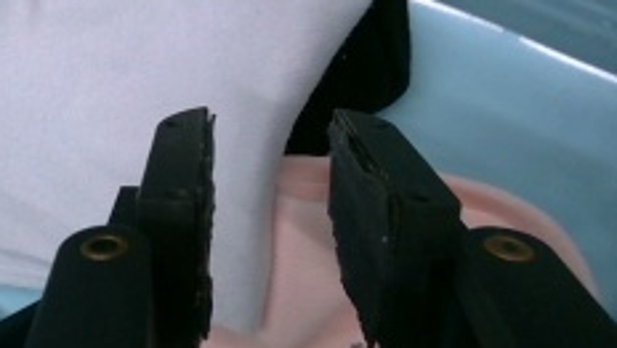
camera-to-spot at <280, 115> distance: 13 cm
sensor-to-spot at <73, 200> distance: 14 cm
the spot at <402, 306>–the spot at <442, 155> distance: 9 cm
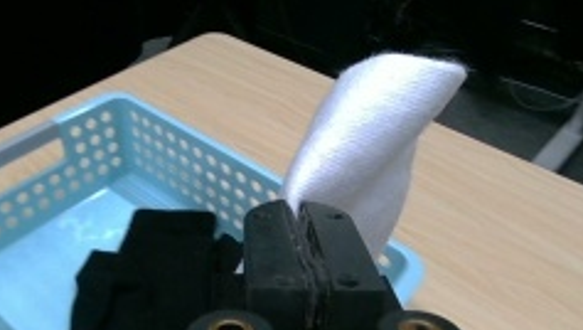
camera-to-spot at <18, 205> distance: 40 cm
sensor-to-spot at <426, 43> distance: 210 cm
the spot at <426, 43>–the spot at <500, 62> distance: 28 cm
